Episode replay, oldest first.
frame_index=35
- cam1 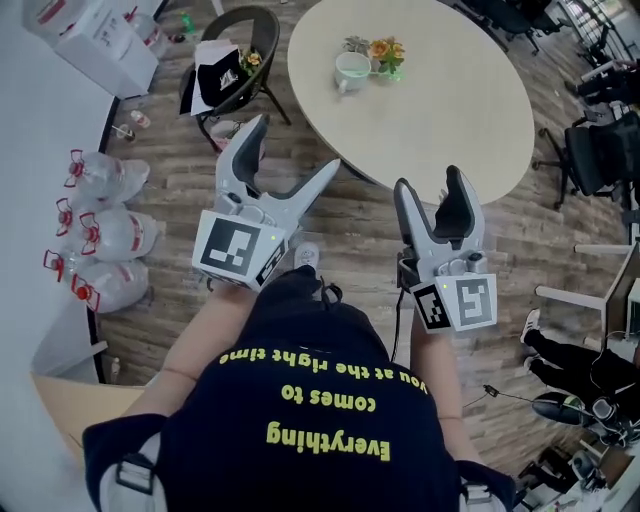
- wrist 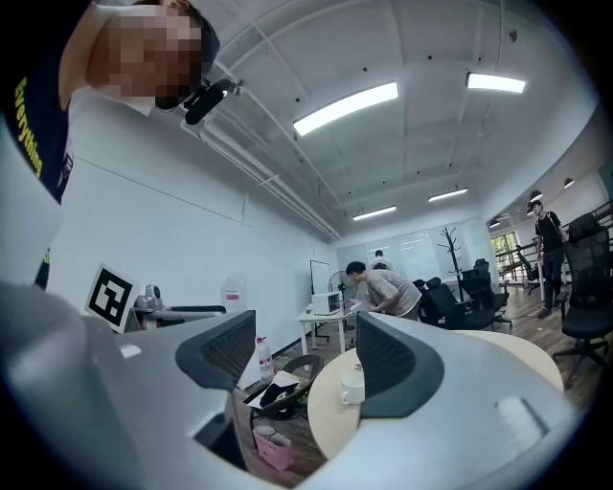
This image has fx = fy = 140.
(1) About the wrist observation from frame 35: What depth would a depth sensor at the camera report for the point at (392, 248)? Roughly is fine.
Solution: about 4.3 metres
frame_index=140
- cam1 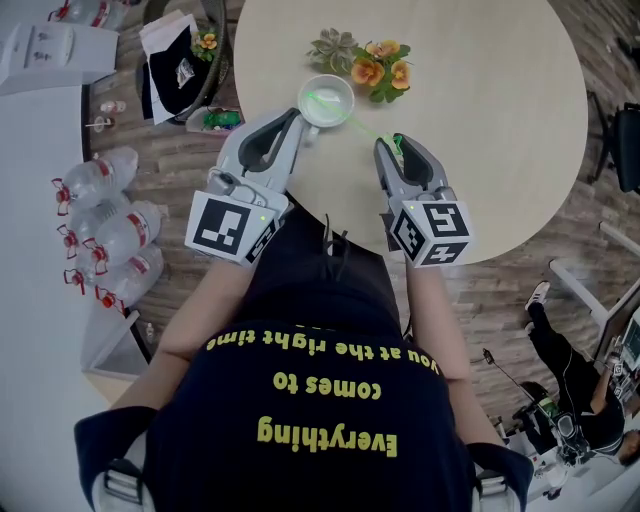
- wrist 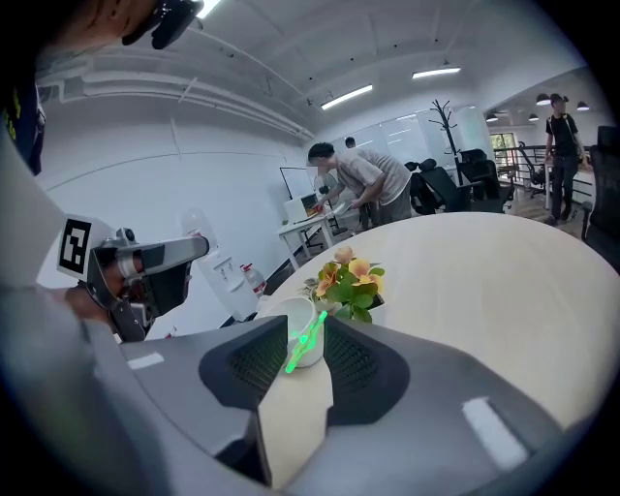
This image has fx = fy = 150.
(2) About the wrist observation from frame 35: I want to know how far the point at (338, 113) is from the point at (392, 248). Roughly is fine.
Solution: about 4.2 metres
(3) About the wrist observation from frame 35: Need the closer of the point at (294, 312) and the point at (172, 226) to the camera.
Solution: the point at (172, 226)
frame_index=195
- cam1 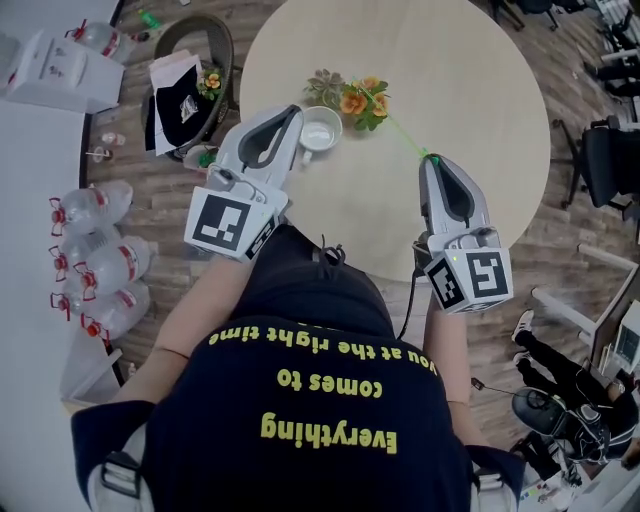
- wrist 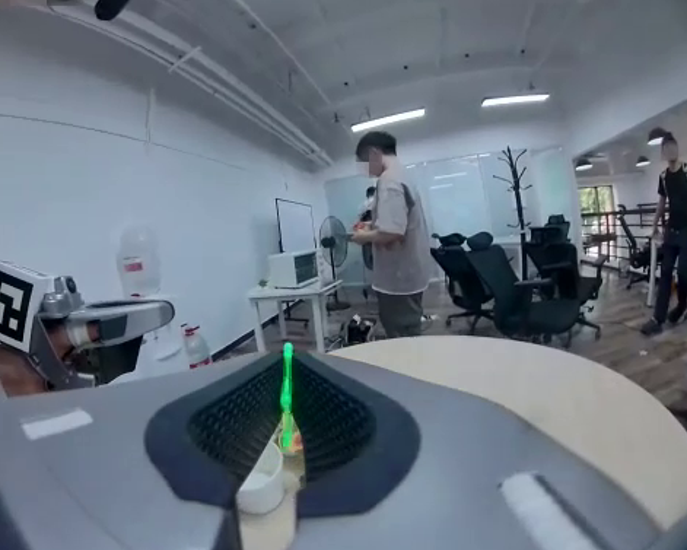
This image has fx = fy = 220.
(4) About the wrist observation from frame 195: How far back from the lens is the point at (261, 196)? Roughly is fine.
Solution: about 2.8 metres
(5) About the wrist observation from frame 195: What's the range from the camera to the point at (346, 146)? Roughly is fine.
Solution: about 4.3 metres
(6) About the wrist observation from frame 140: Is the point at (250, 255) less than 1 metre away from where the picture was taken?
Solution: no
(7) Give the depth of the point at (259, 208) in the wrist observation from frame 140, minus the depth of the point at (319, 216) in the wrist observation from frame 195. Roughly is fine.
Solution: -2.2 metres
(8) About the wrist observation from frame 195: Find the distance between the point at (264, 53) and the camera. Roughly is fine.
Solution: about 1.9 metres
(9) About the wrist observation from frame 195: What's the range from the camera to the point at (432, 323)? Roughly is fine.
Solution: about 2.7 metres
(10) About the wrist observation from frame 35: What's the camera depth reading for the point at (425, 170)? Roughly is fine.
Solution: about 3.1 metres
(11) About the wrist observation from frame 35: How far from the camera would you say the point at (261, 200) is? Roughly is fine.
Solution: about 2.6 metres
